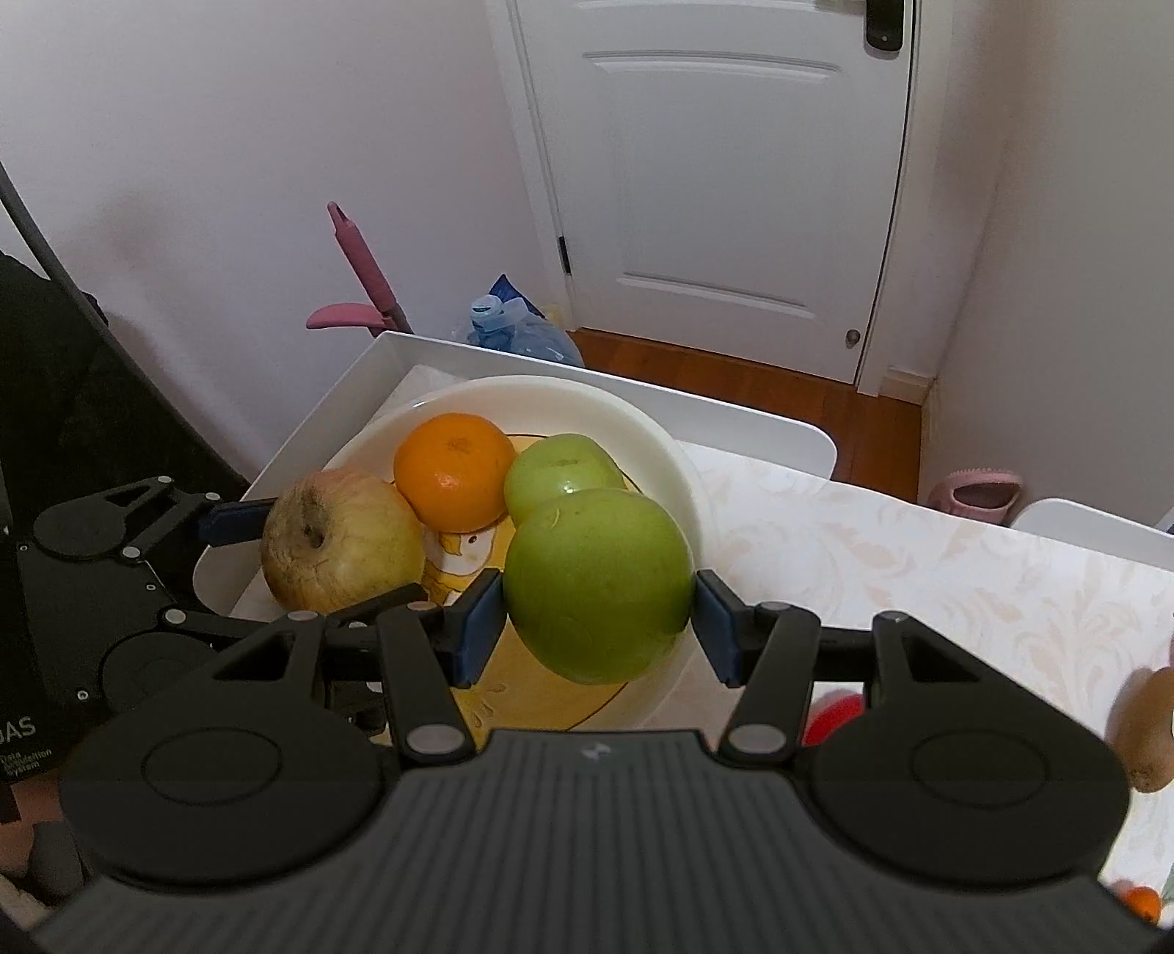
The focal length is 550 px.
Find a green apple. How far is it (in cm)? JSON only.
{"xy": [596, 568], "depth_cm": 11.9}
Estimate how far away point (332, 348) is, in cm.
82.6
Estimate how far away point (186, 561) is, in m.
0.168
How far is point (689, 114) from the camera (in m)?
0.915
